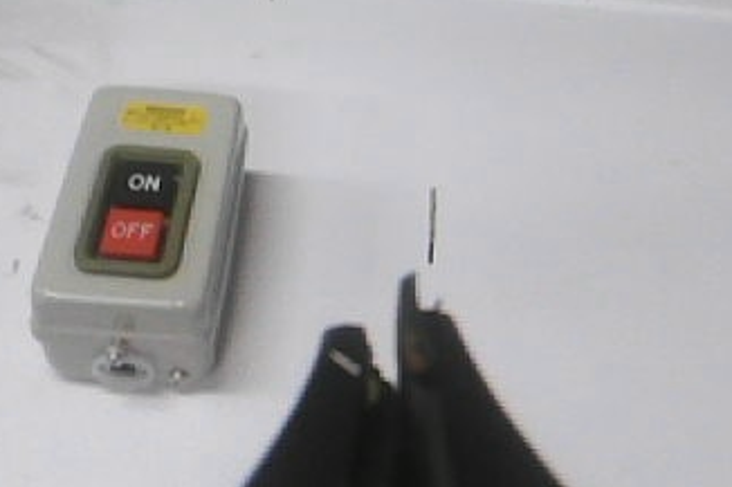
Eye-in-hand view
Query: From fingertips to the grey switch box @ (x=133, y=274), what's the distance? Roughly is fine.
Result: It's 10 in.
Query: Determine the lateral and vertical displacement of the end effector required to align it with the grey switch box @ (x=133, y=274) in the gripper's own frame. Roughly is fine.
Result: It's 3 in left and 4 in down in the gripper's frame.
